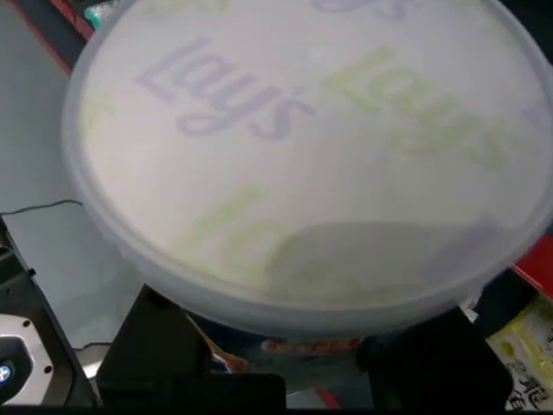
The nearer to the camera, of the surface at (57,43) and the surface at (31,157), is the surface at (31,157).
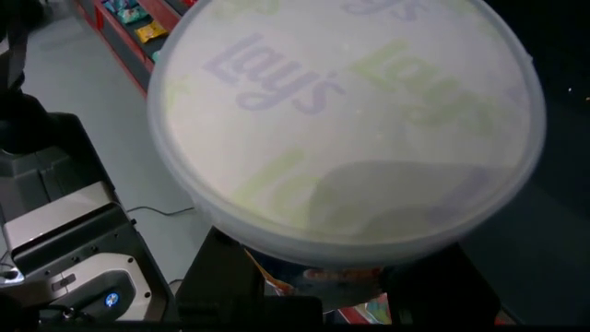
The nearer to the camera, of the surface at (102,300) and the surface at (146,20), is the surface at (102,300).
